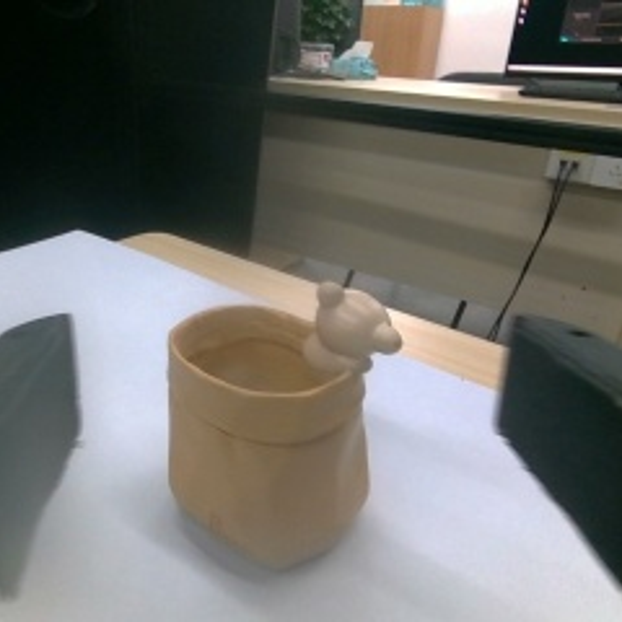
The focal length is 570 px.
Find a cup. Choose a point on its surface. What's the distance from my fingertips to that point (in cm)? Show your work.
Where the fingertips would meet: at (282, 342), depth ≈ 11.2 cm
Cup: at (268, 439), depth ≈ 19.0 cm
Ahead = object depth - fingertip depth = 19.0 - 11.2 = 7.8 cm
Right of the fingertips ≈ 0.1 cm
Down from the fingertips ≈ 3.7 cm
Total distance = √(ahead² + right² + down²) = √(7.8² + 0.1² + 3.7²) = 8.6 cm
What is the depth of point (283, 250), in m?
1.772
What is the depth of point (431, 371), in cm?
34.8
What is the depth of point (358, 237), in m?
1.594
